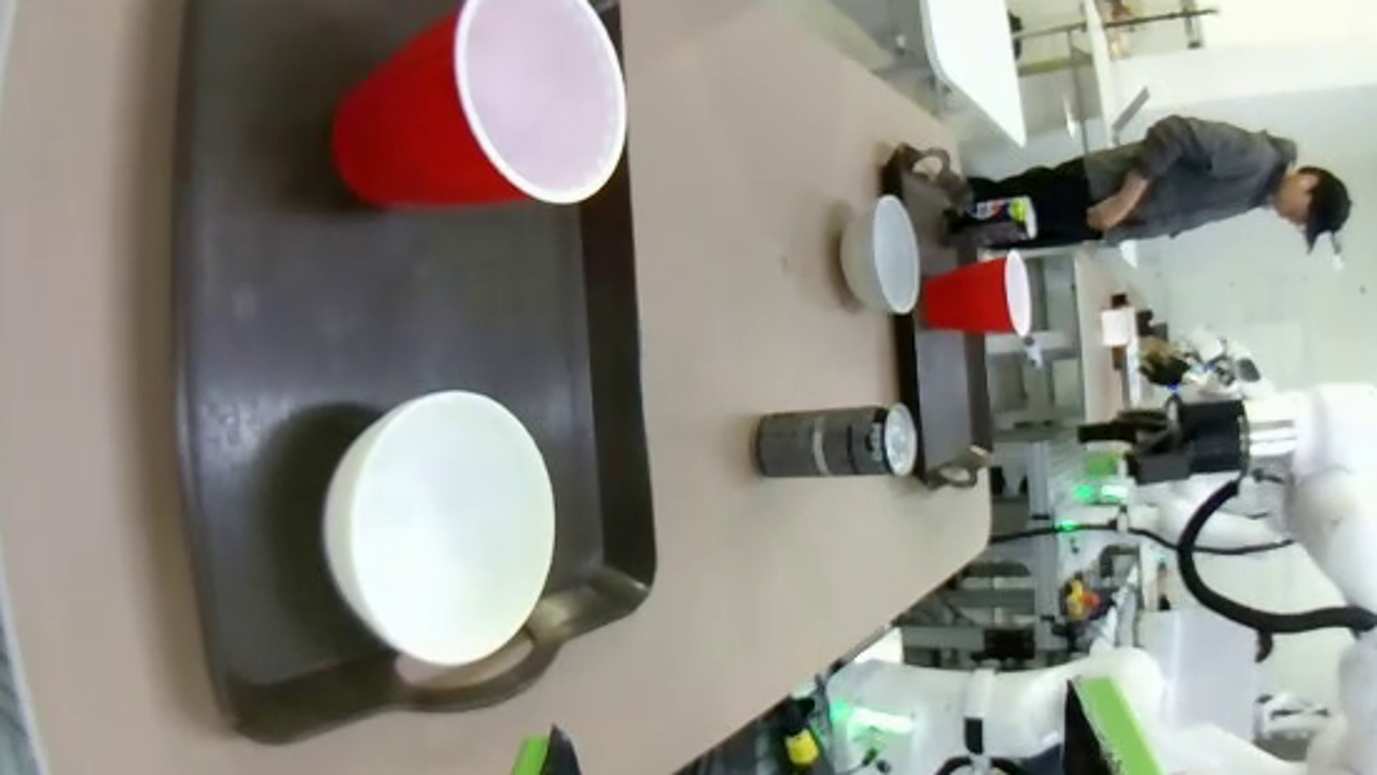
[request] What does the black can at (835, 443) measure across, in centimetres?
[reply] Approximately 4.8 centimetres.
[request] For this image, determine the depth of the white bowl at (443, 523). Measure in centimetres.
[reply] Approximately 37.4 centimetres.
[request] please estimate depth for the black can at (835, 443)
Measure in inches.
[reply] Approximately 26.0 inches.
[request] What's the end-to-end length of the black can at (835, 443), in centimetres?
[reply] Approximately 12.3 centimetres.
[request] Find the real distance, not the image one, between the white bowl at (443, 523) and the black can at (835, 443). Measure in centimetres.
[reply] Approximately 34.5 centimetres.
